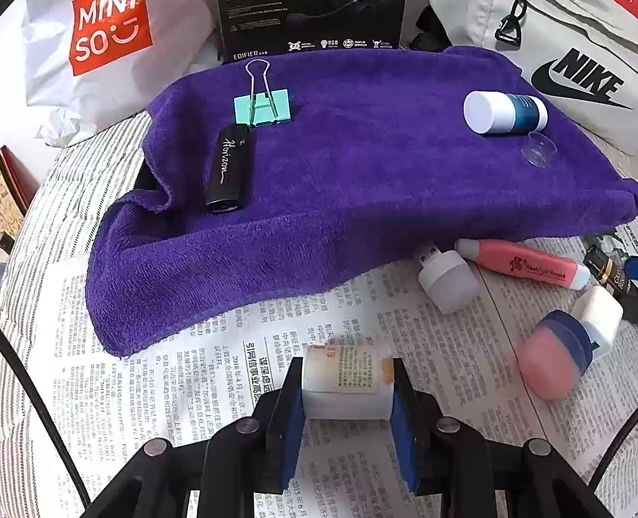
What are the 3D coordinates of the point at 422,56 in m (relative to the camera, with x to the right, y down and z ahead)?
(0.094, -0.201, 0.241)

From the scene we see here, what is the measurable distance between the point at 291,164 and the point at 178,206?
0.074 metres

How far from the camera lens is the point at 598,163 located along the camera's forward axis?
0.531 ft

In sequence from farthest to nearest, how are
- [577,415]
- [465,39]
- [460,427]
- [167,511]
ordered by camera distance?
1. [465,39]
2. [577,415]
3. [460,427]
4. [167,511]

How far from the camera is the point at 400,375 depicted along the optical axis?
0.098 meters

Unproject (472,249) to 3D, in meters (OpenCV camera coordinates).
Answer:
(0.076, -0.006, 0.140)

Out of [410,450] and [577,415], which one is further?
[577,415]

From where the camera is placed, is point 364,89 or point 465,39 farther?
point 465,39

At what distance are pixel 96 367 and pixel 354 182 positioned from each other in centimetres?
17.9

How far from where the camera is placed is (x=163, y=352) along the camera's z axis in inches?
5.14

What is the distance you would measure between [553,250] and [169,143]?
0.254m

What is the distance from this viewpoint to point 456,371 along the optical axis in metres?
0.119

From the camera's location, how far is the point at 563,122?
191 millimetres

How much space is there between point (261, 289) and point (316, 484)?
0.281ft

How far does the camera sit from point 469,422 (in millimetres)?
105

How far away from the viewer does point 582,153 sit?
0.176 meters

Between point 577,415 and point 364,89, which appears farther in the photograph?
point 364,89

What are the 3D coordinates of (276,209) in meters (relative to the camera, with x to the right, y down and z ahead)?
(-0.024, -0.027, 0.169)

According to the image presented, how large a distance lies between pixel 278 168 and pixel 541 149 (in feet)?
0.667

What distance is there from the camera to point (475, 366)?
11.9 centimetres

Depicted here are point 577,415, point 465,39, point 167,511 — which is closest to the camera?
point 167,511

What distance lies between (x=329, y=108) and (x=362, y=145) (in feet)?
0.191

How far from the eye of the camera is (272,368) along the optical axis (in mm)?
125
